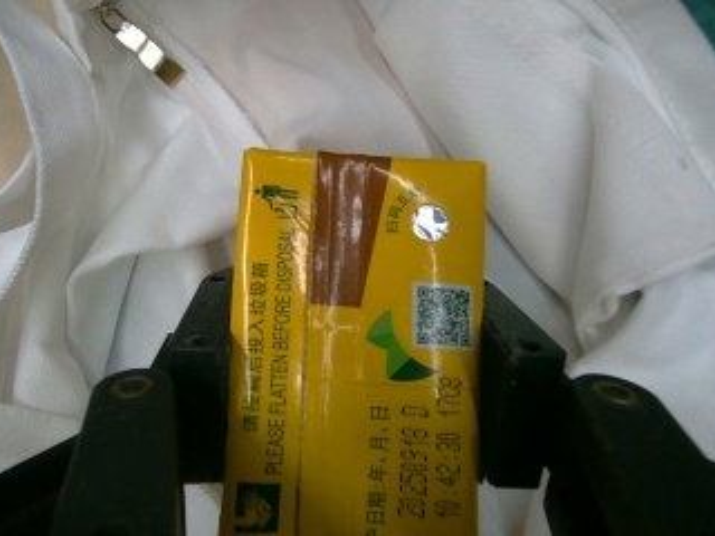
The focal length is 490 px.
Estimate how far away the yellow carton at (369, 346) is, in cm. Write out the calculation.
Real size ≈ 3.7 cm
Endpoints: (232, 341), (476, 350)
Apparent size = √((476 - 232)² + (350 - 341)²) = 244 px
Distance = focal length · real size / apparent size = 490 · 3.7 / 244 = 7.4 cm
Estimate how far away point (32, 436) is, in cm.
13.8
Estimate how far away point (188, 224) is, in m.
0.156
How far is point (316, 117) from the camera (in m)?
0.170
